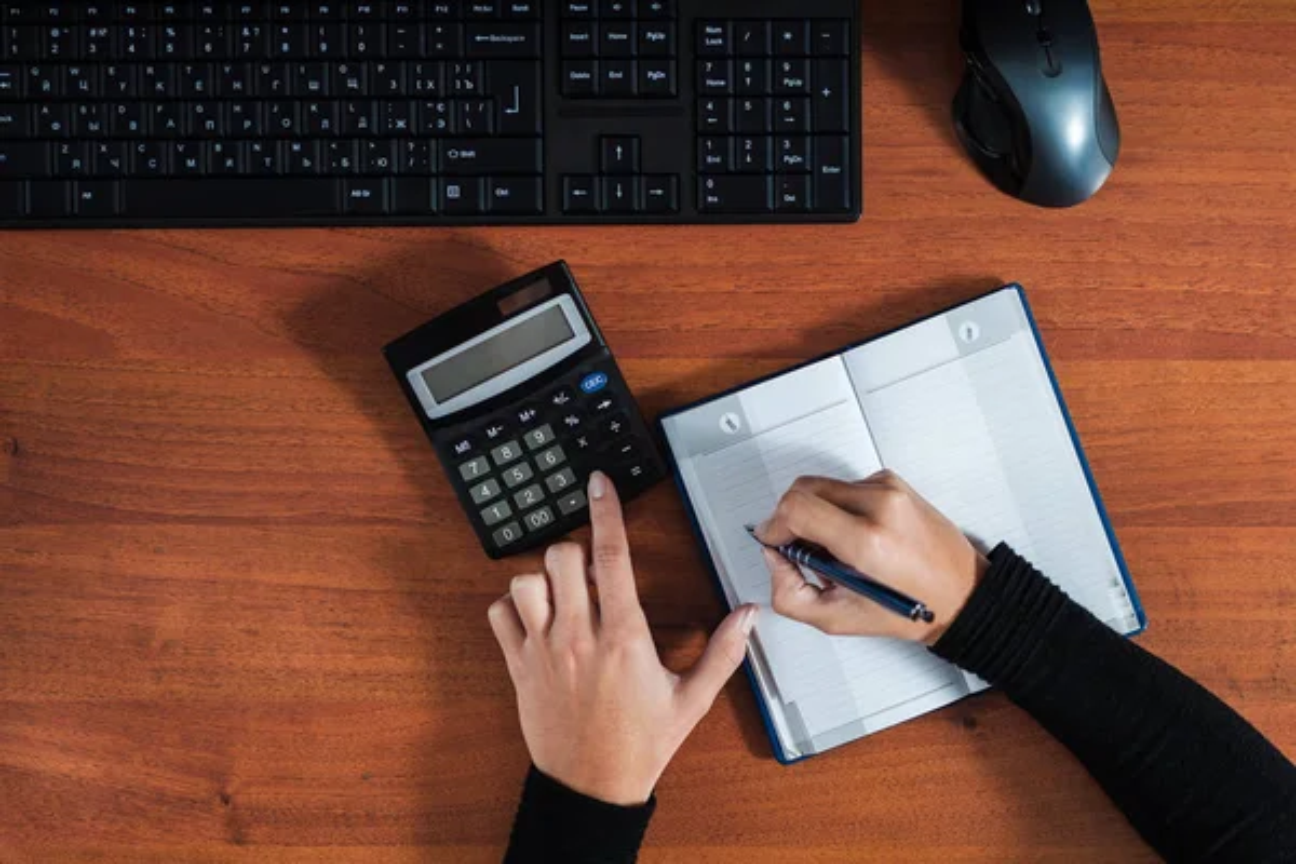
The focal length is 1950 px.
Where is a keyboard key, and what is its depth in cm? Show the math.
Pixel: (230, 197)
Endpoints: (122, 199), (338, 197)
Span in the image = √((338 - 122)² + (199 - 197)²) = 216 px
Real span ≈ 10.6 cm
Distance = focal length · real span / span in the image = 1950 · 10.6 / 216 = 95.7 cm
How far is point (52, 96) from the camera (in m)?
0.950
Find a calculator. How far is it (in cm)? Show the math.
Pixel: (525, 409)
Endpoints: (476, 299), (577, 525)
Span in the image = √((577 - 476)² + (525 - 299)²) = 248 px
Real span ≈ 12.2 cm
Distance = focal length · real span / span in the image = 1950 · 12.2 / 248 = 95.9 cm
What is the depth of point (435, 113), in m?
0.953
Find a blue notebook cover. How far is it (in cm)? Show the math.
Pixel: (847, 348)
Endpoints: (700, 543), (1076, 435)
Span in the image = √((1076 - 700)² + (543 - 435)²) = 391 px
Real span ≈ 19.4 cm
Distance = focal length · real span / span in the image = 1950 · 19.4 / 391 = 96.8 cm
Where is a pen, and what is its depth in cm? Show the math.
Pixel: (849, 577)
Endpoints: (746, 528), (934, 618)
Span in the image = √((934 - 746)² + (618 - 528)²) = 208 px
Real span ≈ 9.8 cm
Distance = focal length · real span / span in the image = 1950 · 9.8 / 208 = 91.9 cm
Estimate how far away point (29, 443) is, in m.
0.977
